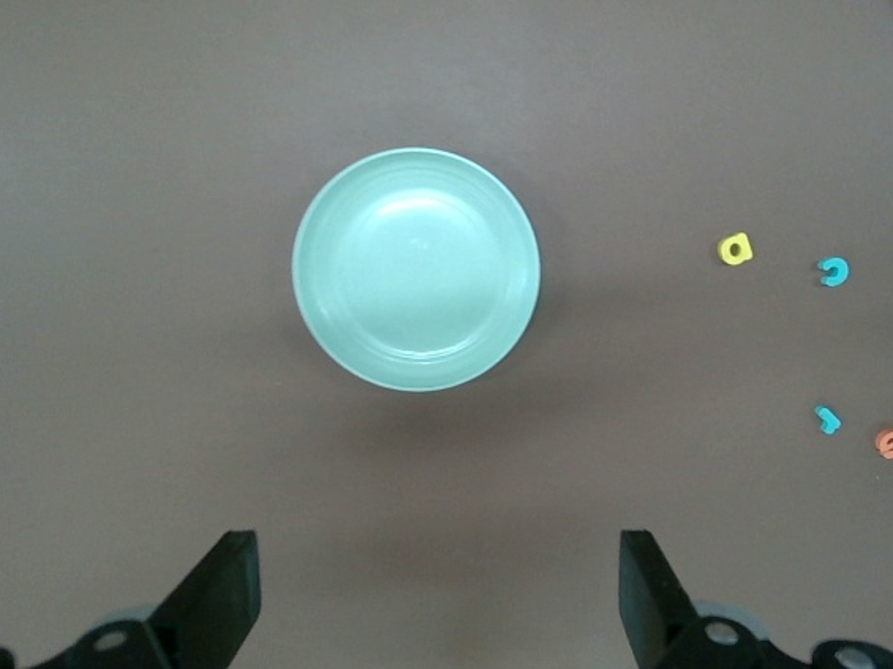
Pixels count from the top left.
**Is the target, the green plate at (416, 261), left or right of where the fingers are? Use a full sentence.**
To center on the green plate at (416, 261), the arm must translate left.

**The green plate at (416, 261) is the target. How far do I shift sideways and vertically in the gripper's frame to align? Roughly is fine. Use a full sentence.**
The alignment correction needed for the green plate at (416, 261) in the gripper's own frame is 2 inches to the left and 3 inches up.

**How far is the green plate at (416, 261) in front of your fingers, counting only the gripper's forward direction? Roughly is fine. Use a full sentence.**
The approach depth from the fingertips to the green plate at (416, 261) is about 14 inches.

